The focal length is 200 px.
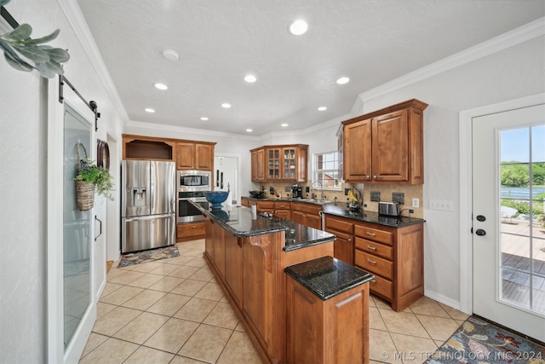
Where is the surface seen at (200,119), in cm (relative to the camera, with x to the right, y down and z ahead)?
(-155, -133, 440)

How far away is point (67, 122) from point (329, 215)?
2.88m

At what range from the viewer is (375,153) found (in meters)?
2.64

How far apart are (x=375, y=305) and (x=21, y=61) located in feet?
9.82

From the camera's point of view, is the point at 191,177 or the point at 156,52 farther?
the point at 191,177

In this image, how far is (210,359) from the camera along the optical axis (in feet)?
5.18

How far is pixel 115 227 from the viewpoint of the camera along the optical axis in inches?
138

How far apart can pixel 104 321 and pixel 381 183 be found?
3.41 metres

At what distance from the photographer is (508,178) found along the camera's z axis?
6.17 ft

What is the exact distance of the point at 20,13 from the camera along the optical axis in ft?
3.32

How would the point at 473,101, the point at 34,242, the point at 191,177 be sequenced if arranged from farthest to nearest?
the point at 191,177
the point at 473,101
the point at 34,242

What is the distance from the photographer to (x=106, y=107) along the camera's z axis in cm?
275

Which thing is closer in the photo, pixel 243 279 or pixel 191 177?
pixel 243 279

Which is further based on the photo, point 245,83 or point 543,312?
point 245,83

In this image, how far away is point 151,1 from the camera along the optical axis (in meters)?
1.50

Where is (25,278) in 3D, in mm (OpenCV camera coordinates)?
(-1232, 479, 1021)

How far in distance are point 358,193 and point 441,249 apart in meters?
1.43

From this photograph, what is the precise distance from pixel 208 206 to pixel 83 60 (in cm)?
197

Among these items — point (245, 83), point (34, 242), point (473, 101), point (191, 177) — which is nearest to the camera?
point (34, 242)

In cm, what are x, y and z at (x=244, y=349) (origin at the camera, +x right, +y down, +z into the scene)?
(-22, 135, 165)

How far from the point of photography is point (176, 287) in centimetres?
262

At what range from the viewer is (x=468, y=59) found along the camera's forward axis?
2090 mm

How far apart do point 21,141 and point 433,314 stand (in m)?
3.45
